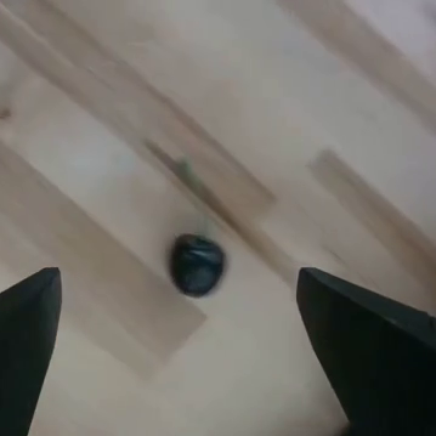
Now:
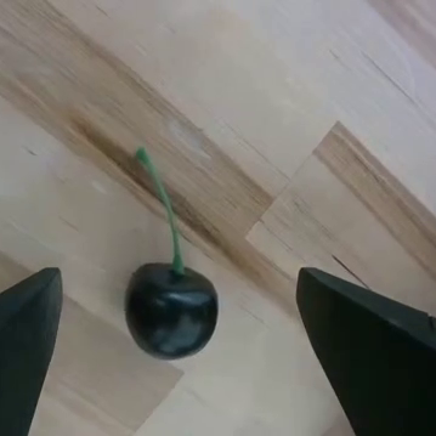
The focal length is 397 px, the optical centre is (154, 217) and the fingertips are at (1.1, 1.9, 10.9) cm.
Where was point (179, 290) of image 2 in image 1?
[201, 249]
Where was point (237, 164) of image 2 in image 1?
[251, 173]
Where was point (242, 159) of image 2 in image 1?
[255, 170]
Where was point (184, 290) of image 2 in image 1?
[204, 249]
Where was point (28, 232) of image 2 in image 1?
[112, 209]
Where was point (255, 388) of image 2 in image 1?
[258, 334]
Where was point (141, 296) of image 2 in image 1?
[177, 253]
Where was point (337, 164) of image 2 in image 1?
[326, 178]
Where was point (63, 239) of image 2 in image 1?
[133, 215]
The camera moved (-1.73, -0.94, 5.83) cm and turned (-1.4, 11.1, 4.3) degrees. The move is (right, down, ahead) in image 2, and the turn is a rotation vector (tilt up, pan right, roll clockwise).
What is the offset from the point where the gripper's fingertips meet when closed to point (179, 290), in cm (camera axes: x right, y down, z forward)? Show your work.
Same point in image 1: (201, 249)
Lens distortion: small
Corrected for the turn = (201, 249) rotated by (1.4, -11.1, -4.3) degrees = (126, 238)
Shift in x = 126 - 179 = -53 px
Pixels from centre = 126 - 154 = -28 px
Depth = (focal length * move right - pixels from centre * move ahead) / shift = (397 * (-1.73) - (-28) * 5.83) / (-53) = (-686.81 - (-163.24)) / (-53) = -523.57 / (-53) = 9.9 cm
Right of the camera = (x - centre x) * depth / focal length = (179 - 154) * 9.9 / 397 = 0.6 cm
Down from the camera = (y - centre y) * depth / focal length = (290 - 217) * 9.9 / 397 = 1.8 cm
From the fingertips = (right, down, depth) - fingertips = (0.6, 1.8, 9.9) - (1.1, 1.9, 10.9) = (-0.5, -0.1, -1.0) cm
Between the fingers? yes
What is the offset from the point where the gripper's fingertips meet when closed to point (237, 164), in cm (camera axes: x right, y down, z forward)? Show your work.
Same point in image 1: (251, 173)
Lens distortion: small
Corrected for the turn = (251, 173) rotated by (1.4, -11.1, -4.3) degrees = (169, 160)
Shift in x = 169 - 237 = -68 px
Pixels from centre = 169 - 154 = 15 px
Depth = (focal length * move right - pixels from centre * move ahead) / shift = (397 * (-1.73) - 15 * 5.83) / (-68) = (-686.81 - 87.45) / (-68) = -774.26 / (-68) = 11.4 cm
Right of the camera = (x - centre x) * depth / focal length = (237 - 154) * 11.4 / 397 = 2.4 cm
Down from the camera = (y - centre y) * depth / focal length = (164 - 217) * 11.4 / 397 = -1.5 cm
From the fingertips = (right, down, depth) - fingertips = (2.4, -1.5, 11.4) - (1.1, 1.9, 10.9) = (1.3, -3.4, 0.5) cm
Between the fingers? no
